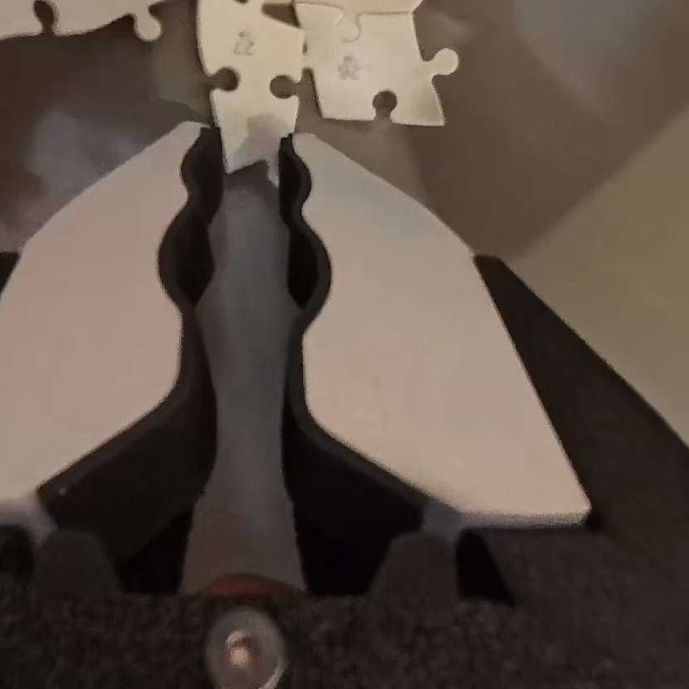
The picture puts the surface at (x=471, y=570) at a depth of 0.070 m.
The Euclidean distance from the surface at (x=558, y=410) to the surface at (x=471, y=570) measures 0.020 m.
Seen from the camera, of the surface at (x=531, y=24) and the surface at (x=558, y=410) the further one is the surface at (x=531, y=24).
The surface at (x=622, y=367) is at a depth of 0.173 m.
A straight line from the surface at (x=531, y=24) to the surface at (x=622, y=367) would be 0.086 m long.
